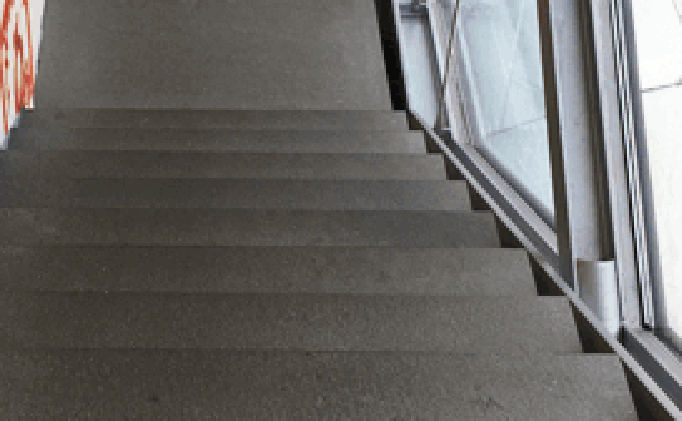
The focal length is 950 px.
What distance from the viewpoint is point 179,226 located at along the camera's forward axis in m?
2.83

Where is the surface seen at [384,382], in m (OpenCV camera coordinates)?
(0.08, 0.35, 2.05)

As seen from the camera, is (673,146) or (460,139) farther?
(460,139)

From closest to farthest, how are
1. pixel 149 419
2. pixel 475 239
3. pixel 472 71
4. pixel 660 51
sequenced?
pixel 149 419
pixel 660 51
pixel 475 239
pixel 472 71

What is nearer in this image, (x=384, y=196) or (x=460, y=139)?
(x=384, y=196)

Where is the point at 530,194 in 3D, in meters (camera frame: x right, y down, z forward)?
(0.63, -0.06, 3.38)

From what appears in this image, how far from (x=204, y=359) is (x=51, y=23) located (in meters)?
3.10

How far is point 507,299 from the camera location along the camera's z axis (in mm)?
2484

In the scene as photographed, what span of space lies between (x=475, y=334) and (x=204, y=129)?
193 centimetres

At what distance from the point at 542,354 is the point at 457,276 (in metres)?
0.50

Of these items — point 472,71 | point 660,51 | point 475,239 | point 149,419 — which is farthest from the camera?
point 472,71

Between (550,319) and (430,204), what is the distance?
81cm

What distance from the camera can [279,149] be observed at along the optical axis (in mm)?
3733

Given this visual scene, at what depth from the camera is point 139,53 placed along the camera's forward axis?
4635 millimetres

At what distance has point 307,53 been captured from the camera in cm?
477

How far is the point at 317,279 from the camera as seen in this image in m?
2.58

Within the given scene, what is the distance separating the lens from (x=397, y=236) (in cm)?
294

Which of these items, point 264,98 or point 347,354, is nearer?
point 347,354

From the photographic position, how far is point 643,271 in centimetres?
256

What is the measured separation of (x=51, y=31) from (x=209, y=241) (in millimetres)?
2286

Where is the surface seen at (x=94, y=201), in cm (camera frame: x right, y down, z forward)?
(-81, -3, 305)

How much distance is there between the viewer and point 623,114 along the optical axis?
262 cm

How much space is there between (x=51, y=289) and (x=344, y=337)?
747 mm
